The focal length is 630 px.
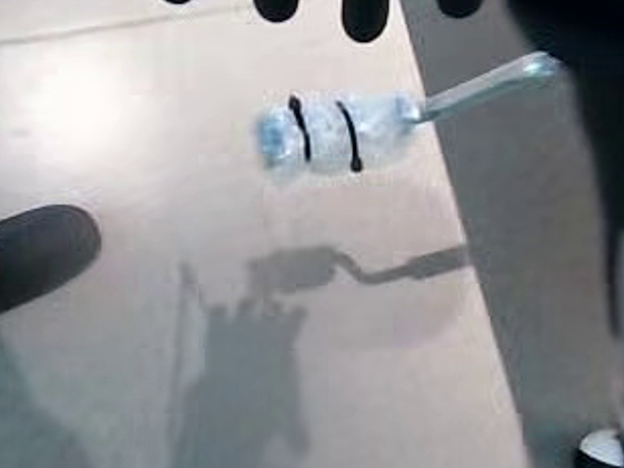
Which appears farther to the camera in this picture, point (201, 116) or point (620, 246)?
point (201, 116)

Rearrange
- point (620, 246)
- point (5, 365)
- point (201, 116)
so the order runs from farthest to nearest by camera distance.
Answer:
1. point (201, 116)
2. point (5, 365)
3. point (620, 246)

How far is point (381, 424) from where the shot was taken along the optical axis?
602 mm

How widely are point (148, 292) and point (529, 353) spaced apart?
0.380 meters

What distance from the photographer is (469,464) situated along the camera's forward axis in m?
0.616

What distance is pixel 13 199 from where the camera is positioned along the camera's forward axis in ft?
1.826

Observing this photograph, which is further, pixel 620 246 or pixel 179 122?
pixel 179 122

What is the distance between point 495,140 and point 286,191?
233 millimetres

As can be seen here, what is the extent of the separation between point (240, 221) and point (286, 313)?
9.5 cm

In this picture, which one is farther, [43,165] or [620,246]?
[43,165]

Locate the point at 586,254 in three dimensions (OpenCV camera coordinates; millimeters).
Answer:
(296, 21, 674)

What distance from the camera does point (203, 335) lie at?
577mm

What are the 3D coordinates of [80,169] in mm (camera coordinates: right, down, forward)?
(-203, -58, 571)

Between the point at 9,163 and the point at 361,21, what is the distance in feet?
1.365

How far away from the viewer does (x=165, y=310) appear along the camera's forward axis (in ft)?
1.878

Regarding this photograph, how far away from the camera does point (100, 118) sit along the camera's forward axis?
0.579 metres

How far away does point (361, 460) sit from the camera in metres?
0.594

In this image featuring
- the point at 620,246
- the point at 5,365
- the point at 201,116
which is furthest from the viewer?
the point at 201,116

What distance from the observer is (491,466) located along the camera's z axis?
0.621 meters

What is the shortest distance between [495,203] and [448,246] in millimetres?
71

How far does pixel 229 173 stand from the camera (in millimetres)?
598

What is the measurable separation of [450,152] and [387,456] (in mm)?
306

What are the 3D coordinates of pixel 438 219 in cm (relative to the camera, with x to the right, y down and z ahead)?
(12.9, -1.6, 63.9)
